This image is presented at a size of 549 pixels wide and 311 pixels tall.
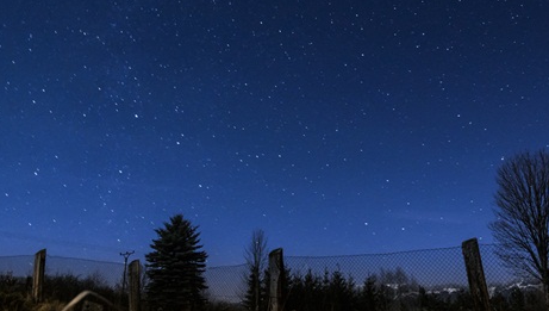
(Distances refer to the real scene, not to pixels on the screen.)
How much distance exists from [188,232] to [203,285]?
6731 mm

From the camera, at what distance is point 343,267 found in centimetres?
1343

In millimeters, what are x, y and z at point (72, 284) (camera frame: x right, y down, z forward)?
(-9432, 6064, 22416)

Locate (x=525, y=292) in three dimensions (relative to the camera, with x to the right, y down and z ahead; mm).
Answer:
(7120, 3893, 12517)

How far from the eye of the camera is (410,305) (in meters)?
11.8

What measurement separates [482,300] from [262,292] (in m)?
10.7

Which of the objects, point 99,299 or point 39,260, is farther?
point 39,260

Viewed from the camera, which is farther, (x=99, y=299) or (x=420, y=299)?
(x=420, y=299)

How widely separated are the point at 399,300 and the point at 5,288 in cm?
1086

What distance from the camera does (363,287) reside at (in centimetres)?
1423

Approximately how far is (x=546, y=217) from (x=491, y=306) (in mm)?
16349

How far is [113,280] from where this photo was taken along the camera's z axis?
68.6ft

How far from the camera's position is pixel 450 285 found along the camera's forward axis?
413 inches

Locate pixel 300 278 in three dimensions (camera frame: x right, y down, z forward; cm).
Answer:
(83, 381, 1423)

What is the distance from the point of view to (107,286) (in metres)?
21.5

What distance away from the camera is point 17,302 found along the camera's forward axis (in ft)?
33.4

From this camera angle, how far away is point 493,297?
341 inches

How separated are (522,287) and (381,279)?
409 centimetres

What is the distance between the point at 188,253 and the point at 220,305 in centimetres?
908

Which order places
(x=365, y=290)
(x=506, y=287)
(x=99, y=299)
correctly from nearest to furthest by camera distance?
(x=99, y=299)
(x=506, y=287)
(x=365, y=290)

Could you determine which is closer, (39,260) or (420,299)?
(420,299)

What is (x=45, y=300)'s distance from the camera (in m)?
13.3

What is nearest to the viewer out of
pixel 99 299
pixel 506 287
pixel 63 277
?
pixel 99 299
